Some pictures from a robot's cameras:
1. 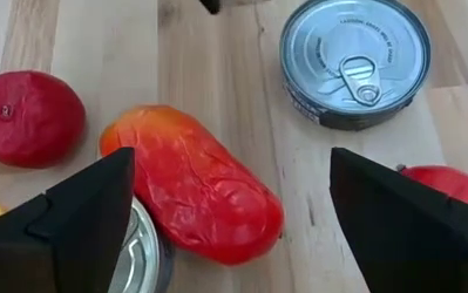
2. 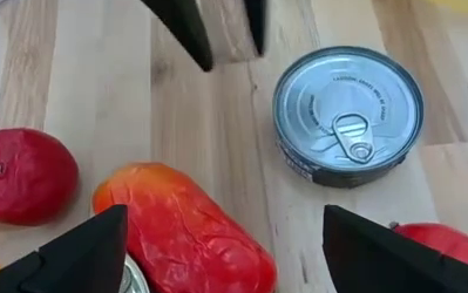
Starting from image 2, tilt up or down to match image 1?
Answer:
down
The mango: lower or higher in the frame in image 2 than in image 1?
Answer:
lower
